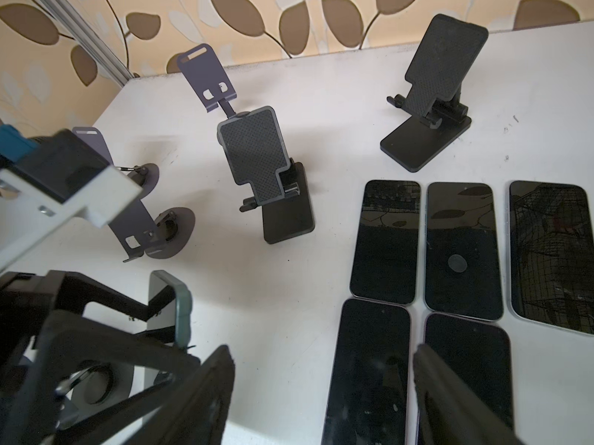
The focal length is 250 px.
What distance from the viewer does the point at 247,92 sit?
0.533 metres

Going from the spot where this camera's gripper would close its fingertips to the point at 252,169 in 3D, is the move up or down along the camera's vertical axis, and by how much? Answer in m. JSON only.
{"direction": "up", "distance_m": 0.106}

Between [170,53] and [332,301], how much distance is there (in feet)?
2.364

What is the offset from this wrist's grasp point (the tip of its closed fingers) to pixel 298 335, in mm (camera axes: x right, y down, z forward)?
(-6, 68, 185)

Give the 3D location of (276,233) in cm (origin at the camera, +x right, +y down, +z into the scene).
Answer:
(-2.6, 1.4, 34.1)

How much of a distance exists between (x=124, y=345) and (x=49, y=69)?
0.806 m

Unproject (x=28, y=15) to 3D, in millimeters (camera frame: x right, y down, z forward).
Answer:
(-583, -426, 606)

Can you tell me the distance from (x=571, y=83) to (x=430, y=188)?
0.259 metres

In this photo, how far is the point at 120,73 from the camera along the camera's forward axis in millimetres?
752

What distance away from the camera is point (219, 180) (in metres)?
0.435

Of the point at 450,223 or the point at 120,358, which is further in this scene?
the point at 450,223

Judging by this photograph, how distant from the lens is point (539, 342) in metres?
0.205

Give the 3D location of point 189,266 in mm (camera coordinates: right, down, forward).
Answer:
(-148, 57, 372)

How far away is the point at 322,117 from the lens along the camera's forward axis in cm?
42.7

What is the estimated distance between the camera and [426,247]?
268mm

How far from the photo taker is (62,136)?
146 mm

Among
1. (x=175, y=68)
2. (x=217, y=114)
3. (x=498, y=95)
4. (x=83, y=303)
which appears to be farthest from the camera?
(x=175, y=68)

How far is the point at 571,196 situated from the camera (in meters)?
0.237

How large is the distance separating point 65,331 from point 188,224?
0.299 metres

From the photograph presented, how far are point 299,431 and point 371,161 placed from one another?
310 mm

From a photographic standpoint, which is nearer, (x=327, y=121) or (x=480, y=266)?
(x=480, y=266)

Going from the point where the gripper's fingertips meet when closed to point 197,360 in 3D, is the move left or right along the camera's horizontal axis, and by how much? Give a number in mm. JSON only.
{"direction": "left", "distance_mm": 71}

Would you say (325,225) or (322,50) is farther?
(322,50)

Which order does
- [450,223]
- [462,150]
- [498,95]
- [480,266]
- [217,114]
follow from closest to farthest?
1. [480,266]
2. [450,223]
3. [462,150]
4. [498,95]
5. [217,114]

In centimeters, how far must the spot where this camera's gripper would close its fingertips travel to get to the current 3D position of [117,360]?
10.6

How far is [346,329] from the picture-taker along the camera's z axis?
0.258m

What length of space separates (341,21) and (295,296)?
50.2 cm
